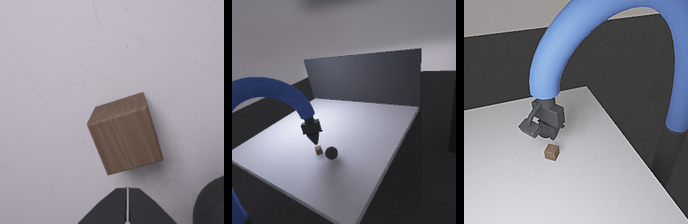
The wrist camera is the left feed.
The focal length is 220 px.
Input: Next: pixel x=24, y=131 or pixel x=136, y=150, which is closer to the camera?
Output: pixel x=136, y=150
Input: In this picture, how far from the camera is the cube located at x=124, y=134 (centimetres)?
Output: 12.7
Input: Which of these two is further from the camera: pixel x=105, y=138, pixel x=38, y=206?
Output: pixel x=38, y=206
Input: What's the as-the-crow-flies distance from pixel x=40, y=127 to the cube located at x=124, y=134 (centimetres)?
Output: 7.4
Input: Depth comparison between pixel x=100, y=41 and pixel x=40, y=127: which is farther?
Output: pixel x=40, y=127
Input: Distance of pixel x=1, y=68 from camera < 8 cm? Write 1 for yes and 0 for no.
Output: 0
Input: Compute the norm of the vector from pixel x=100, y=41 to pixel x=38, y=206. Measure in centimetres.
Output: 14.6
